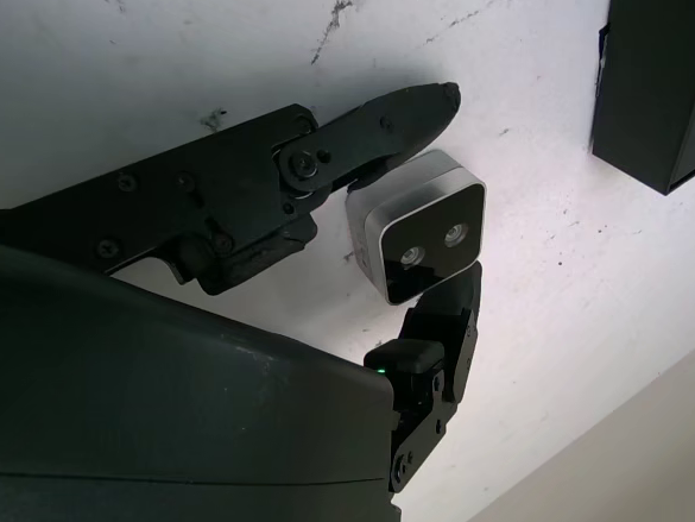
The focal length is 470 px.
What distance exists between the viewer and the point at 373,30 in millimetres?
126

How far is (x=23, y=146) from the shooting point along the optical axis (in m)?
0.104

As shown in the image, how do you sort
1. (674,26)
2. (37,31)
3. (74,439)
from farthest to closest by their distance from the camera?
(674,26) > (37,31) > (74,439)

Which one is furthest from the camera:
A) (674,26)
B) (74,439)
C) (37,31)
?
(674,26)

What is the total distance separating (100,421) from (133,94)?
82 mm

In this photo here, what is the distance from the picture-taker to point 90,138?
10.9cm

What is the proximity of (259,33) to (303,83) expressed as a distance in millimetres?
17

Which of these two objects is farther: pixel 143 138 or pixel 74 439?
pixel 143 138

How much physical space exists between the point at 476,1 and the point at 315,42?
5.2 centimetres

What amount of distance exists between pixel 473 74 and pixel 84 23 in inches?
4.31

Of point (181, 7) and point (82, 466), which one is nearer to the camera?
point (82, 466)

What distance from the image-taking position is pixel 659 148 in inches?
6.97

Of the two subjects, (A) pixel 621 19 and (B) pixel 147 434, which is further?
(A) pixel 621 19

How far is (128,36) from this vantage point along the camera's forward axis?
101 millimetres

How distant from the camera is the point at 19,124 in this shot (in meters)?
0.102

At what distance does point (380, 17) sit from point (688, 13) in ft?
0.319

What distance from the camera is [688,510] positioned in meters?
0.539

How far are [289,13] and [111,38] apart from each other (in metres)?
0.041

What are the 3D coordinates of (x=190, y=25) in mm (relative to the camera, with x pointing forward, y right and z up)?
(105, -35, 53)

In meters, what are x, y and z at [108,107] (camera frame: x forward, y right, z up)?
(0.108, -0.055, 0.035)

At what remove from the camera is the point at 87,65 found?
0.101m

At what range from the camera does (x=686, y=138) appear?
0.166 m

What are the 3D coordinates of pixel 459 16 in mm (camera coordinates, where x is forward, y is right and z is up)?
(135, 33, 72)
